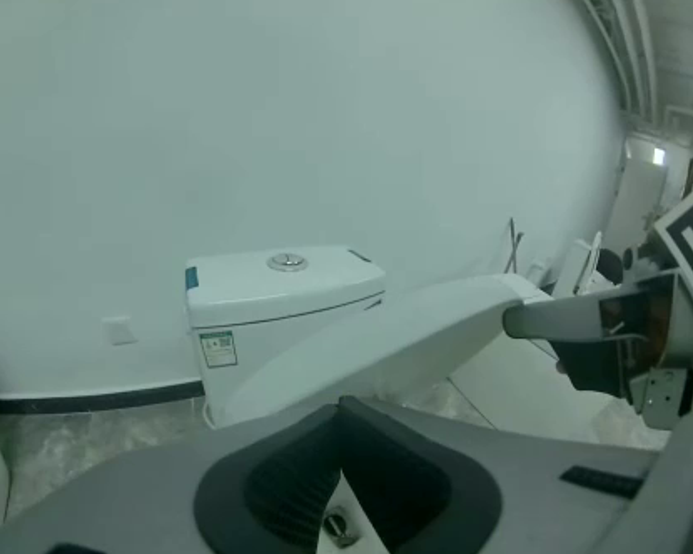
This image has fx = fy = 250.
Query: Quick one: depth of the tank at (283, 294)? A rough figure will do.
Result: 0.32 metres
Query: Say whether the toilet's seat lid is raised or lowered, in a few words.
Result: It is raised.
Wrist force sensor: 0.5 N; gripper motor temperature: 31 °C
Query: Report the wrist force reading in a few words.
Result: 0.5 N
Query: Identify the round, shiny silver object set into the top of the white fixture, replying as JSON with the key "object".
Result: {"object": "flush button"}
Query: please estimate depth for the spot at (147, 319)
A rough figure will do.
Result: 0.60 metres
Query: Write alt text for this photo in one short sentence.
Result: A wrist camera view of a white toilet against a pale wall, with part of a gripper in the foreground.
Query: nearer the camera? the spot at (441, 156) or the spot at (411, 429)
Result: the spot at (411, 429)
